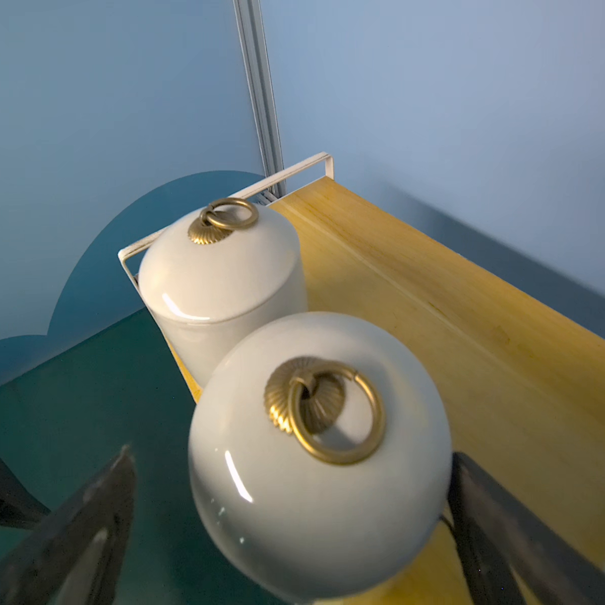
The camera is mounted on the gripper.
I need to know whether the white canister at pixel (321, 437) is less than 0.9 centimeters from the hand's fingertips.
no
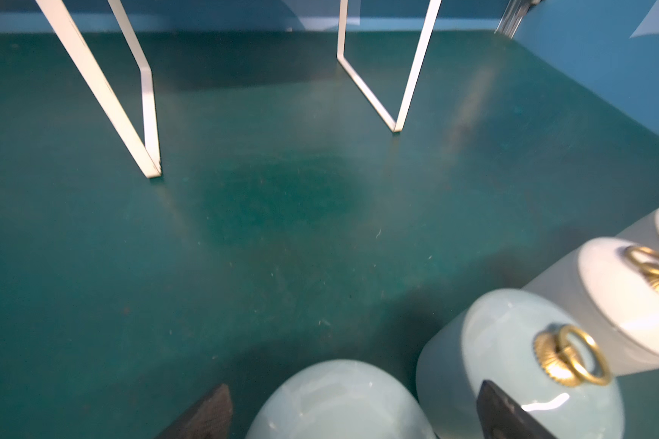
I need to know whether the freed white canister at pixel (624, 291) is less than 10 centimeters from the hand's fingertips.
no
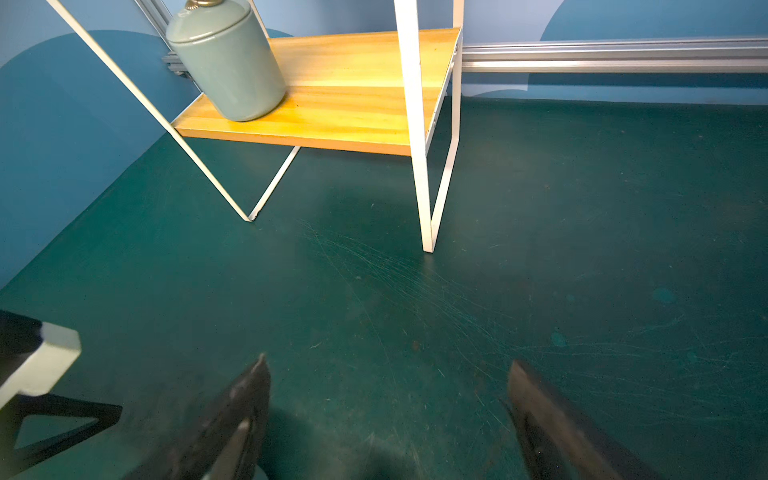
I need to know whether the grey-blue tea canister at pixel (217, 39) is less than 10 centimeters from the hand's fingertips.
no
